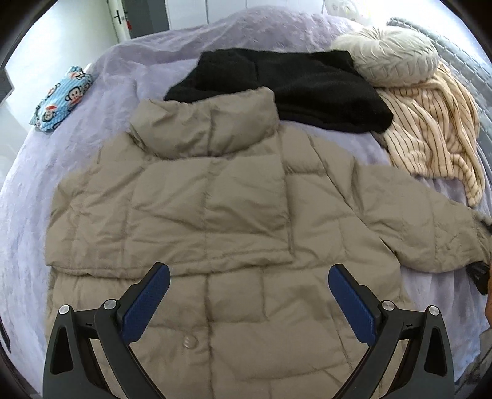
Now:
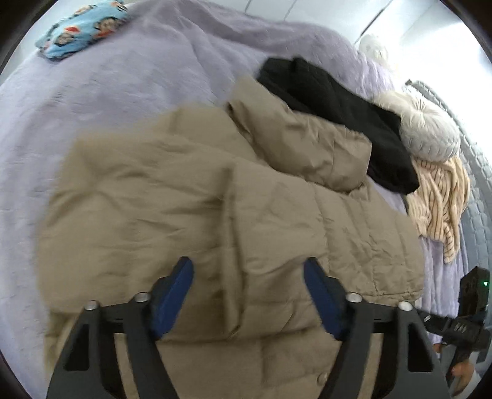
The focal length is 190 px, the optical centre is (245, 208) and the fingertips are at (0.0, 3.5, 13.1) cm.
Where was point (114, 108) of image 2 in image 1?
[83, 156]
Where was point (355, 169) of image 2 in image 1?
[243, 124]
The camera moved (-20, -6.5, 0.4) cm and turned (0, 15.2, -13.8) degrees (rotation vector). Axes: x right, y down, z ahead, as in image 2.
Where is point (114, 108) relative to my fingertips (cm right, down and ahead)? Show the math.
Same point in image 1: (83, 156)
Lens distortion: too large to triangulate
Estimated depth ~ 18.8 cm
Right of the camera ~ -17.9 cm
Down from the camera ~ -13.8 cm
Offset = (right, down, depth) - fingertips = (-17.9, -13.8, 18.8) - (0.0, 3.5, 13.1) = (-17.9, -17.3, 5.7) cm
If I closed now, would that point be between the fingertips? no
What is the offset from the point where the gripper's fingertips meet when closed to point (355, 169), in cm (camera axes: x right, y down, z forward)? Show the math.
Same point in image 1: (243, 124)
Lens distortion: too large to triangulate
Estimated depth ~ 23.9 cm
Right of the camera ~ 16.0 cm
Down from the camera ~ -5.7 cm
Offset = (right, down, depth) - fingertips = (16.0, -5.7, 23.9) - (0.0, 3.5, 13.1) = (16.0, -9.2, 10.8) cm
If I closed now, would that point be between the fingertips? no
